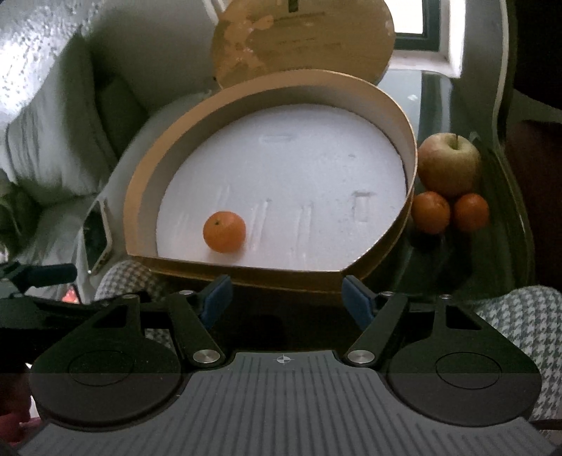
- Can you tell if the point at (289, 7) is closer to the camera than the point at (420, 269)? Yes or no?
- No.
- Give me the depth of the point at (425, 75).
- 17.0 inches from the camera.
- how far the point at (234, 138) from the point at (420, 269)
- Roughly 13.1 inches in a straight line.
- Which has the larger depth value, the point at (151, 241) or the point at (234, 138)?
- It would be the point at (234, 138).
